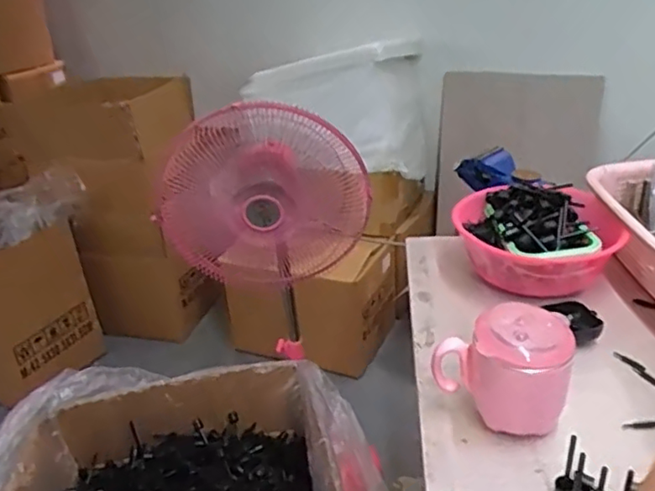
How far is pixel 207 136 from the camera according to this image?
3.005ft

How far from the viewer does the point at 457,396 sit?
0.561 meters

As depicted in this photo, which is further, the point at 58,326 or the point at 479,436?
the point at 58,326

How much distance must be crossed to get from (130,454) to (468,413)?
746mm

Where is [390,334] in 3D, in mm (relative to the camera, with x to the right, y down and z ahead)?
(178, 253, 1764)

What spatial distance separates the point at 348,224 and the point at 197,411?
1.343 ft

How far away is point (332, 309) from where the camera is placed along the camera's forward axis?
154.9 centimetres

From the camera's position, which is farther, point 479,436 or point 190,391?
point 190,391

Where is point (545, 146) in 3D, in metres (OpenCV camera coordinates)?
(0.591, -0.267, 1.677)

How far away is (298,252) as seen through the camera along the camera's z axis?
3.605ft

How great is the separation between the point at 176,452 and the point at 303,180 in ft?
1.665

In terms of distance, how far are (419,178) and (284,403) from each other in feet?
3.267

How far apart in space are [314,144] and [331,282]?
55.5cm

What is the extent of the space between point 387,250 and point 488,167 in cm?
77.6

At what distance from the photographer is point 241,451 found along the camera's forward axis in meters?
0.998

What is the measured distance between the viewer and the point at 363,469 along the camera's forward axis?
107.7 cm

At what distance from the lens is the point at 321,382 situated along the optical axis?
42.31 inches

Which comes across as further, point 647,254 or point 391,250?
point 391,250

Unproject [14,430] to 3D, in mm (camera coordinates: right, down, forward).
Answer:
(-442, 260, 874)

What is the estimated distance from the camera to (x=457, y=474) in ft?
1.644

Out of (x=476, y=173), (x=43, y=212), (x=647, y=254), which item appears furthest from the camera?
(x=43, y=212)

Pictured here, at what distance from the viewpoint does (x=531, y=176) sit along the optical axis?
83.2 cm

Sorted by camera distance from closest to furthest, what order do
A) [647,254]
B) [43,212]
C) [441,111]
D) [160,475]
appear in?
[647,254]
[160,475]
[43,212]
[441,111]
